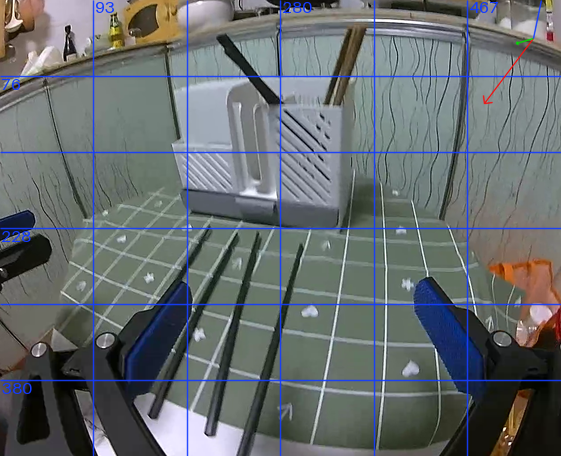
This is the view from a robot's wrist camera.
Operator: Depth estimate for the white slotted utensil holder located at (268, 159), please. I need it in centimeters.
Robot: The white slotted utensil holder located at (268, 159) sits about 32.4 cm away.
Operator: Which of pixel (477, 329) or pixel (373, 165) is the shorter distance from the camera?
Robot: I'd say pixel (477, 329).
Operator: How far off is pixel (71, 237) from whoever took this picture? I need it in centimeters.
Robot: Approximately 65.9 cm.
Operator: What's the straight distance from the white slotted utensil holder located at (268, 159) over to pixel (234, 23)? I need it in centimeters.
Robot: Estimated: 55.7 cm.
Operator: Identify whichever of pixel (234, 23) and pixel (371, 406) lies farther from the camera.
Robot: Pixel (234, 23), by depth.
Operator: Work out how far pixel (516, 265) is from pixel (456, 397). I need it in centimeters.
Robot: About 50.0 cm.
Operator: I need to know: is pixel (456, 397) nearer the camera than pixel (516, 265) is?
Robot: Yep.
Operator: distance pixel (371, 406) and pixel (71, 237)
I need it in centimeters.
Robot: Roughly 86.2 cm in a straight line.
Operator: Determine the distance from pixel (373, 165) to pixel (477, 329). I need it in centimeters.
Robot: My estimate is 62.4 cm.
